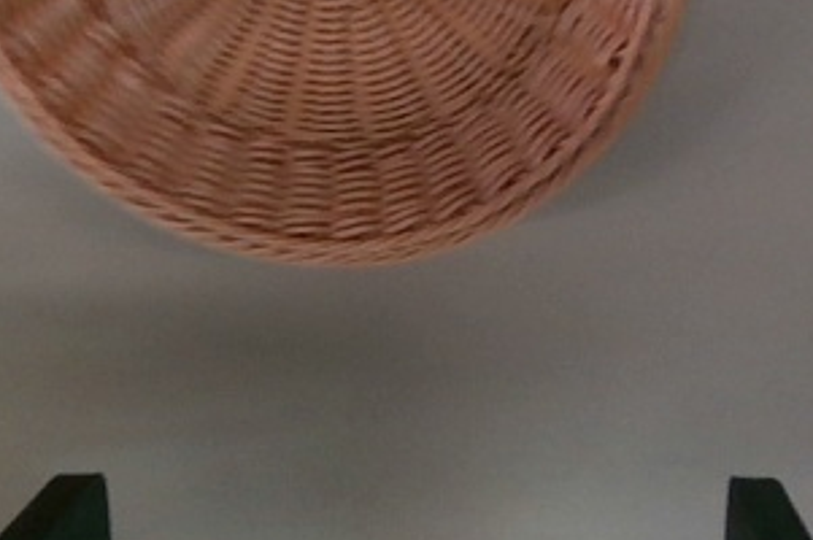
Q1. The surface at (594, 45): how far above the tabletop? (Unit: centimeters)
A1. 4 cm

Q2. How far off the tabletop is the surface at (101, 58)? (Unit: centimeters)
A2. 2 cm

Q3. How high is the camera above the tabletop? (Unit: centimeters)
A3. 45 cm

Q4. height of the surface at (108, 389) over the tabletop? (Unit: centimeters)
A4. 0 cm

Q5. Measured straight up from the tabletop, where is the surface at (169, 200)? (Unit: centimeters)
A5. 5 cm

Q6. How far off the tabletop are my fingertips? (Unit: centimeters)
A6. 32 cm

